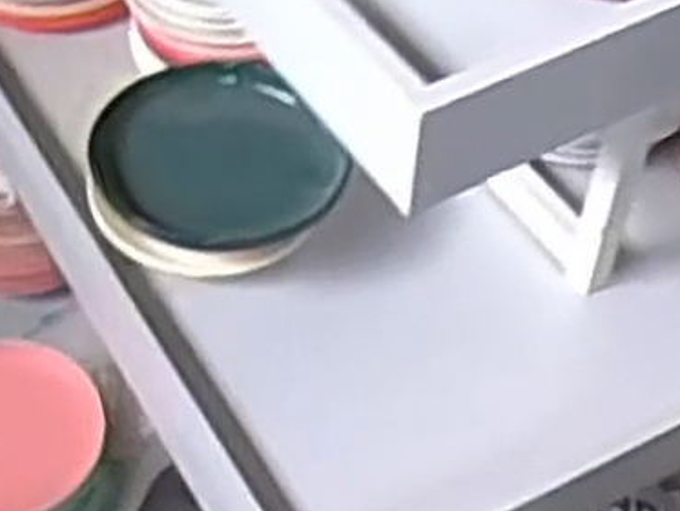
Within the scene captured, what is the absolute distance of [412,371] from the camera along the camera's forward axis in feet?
3.694

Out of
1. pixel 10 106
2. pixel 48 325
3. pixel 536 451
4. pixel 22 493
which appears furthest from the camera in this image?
pixel 48 325

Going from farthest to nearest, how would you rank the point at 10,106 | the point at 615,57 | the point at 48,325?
the point at 48,325
the point at 10,106
the point at 615,57

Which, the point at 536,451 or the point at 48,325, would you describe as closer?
the point at 536,451

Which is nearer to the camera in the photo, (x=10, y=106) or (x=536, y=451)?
(x=536, y=451)

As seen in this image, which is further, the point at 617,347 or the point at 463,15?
the point at 617,347

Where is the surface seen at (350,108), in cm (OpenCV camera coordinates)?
(0.6, -8.3, 80.9)

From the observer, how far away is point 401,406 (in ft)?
3.616

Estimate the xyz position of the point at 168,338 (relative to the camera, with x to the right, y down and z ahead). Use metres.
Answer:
(-0.131, 0.064, 1.097)

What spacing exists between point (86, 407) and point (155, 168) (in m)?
0.312

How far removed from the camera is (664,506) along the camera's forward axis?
1.279 metres

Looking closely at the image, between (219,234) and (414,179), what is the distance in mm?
390

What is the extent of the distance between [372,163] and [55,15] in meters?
0.637

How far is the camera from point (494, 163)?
82.6 centimetres

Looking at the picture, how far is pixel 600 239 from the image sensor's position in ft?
3.819

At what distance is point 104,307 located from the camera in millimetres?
1118

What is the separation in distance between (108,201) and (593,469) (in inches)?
16.64

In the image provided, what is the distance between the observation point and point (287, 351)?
1.123 metres

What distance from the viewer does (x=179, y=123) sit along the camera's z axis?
1.202 meters

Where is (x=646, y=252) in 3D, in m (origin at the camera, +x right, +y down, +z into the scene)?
(0.258, -0.002, 1.221)

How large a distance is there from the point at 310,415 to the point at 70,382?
14.64 inches

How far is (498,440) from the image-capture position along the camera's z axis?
1.082 m

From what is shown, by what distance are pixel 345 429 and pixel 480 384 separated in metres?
0.116
